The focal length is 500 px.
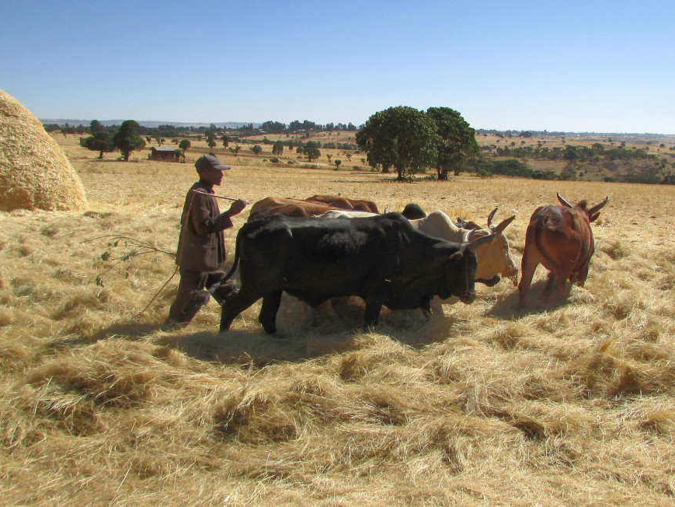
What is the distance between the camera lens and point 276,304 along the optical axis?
17.1 ft

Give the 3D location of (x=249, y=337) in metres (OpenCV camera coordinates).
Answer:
(-0.86, 0.83, 5.05)

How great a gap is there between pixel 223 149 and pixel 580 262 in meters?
72.1

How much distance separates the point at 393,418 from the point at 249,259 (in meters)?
2.13

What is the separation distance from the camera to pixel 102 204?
13921 mm

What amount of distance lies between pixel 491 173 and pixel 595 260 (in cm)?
5102

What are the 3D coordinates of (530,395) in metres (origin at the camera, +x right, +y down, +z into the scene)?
(1.53, 1.12, 3.83)

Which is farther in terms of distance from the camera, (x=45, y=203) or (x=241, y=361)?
(x=45, y=203)

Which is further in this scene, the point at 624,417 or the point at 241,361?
the point at 241,361

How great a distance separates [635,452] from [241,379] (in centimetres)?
290

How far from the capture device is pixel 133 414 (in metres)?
3.62

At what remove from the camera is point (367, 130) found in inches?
1452

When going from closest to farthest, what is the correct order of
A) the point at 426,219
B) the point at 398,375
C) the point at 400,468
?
the point at 400,468
the point at 398,375
the point at 426,219

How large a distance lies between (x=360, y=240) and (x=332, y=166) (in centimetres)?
5311

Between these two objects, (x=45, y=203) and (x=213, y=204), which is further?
(x=45, y=203)

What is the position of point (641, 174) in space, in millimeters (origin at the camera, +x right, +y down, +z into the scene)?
(42453, -11011, 66210)

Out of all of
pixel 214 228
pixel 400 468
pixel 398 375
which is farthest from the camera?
pixel 214 228

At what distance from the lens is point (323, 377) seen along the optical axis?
398 cm

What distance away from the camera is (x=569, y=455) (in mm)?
3069

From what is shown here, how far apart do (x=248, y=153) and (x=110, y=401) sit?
7007 cm

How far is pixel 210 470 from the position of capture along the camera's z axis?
3.14 m

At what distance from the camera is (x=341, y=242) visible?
4983 mm

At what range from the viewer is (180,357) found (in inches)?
172
